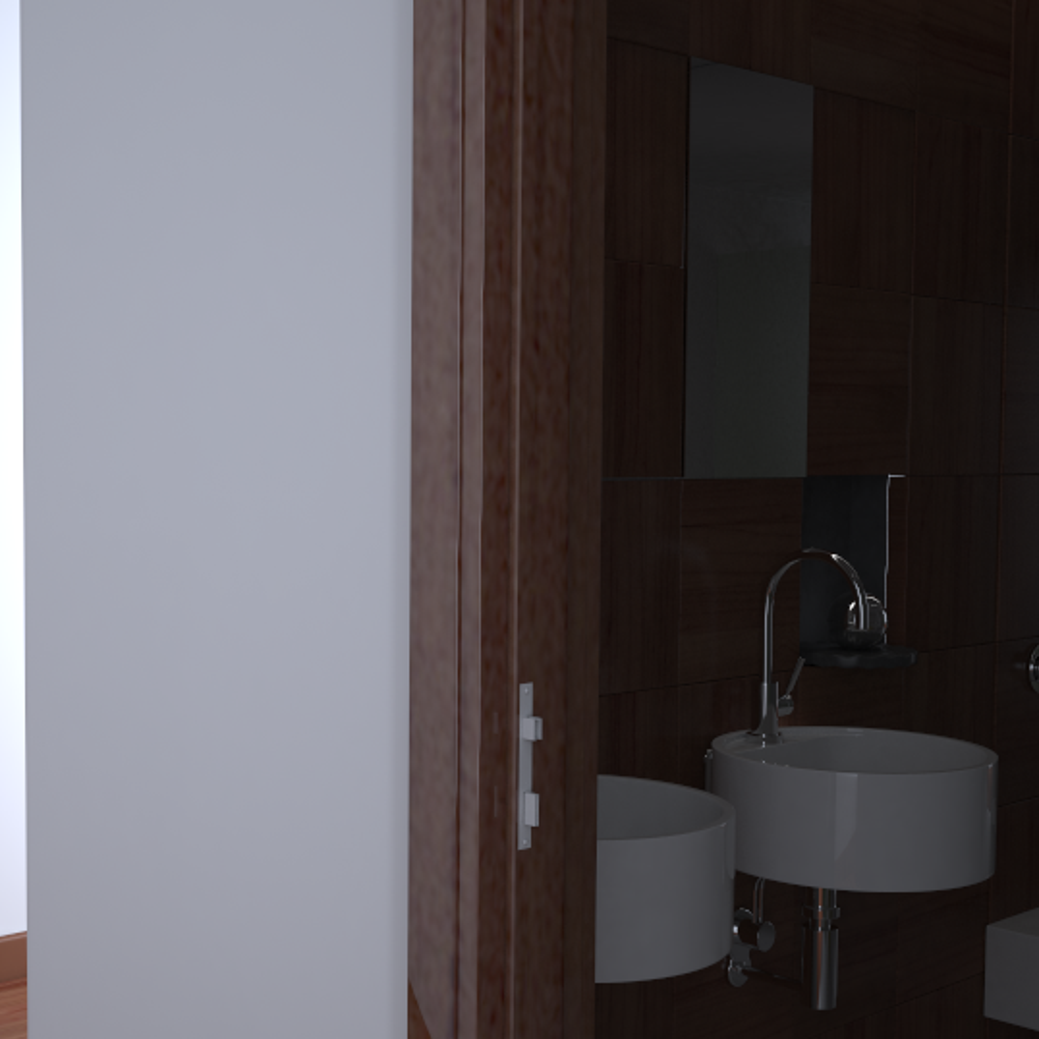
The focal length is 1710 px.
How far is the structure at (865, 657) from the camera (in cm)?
294.0
